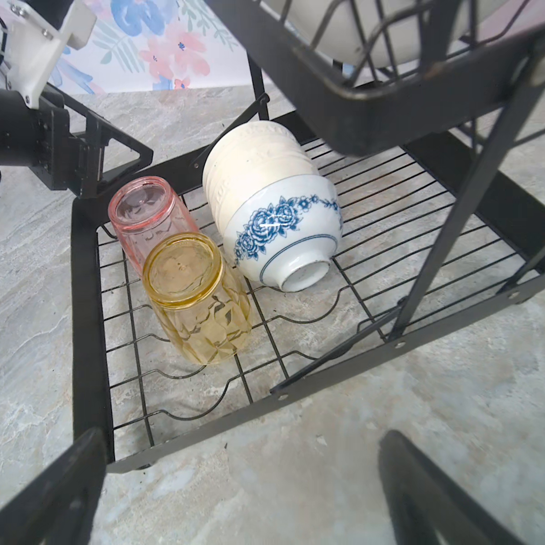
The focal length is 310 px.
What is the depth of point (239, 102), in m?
0.544
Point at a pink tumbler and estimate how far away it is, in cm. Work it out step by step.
Pixel: (149, 214)
Edge pixels: (119, 240), (178, 196)
Size in pixels = sqrt((178 - 119)^2 + (240 - 196)^2) = 74 px
Physical size: about 6.4 cm
Depth = focal length * physical size / size in pixels = 310 * 6.4 / 74 = 26.8 cm
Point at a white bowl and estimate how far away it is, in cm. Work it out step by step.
Pixel: (282, 233)
Edge pixels: (239, 208), (336, 247)
Size in pixels = sqrt((336 - 239)^2 + (247 - 208)^2) = 105 px
Physical size: about 9.3 cm
Depth = focal length * physical size / size in pixels = 310 * 9.3 / 105 = 27.5 cm
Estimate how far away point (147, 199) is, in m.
0.281
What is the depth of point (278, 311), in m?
0.321
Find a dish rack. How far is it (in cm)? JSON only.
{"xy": [491, 231], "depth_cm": 32.0}
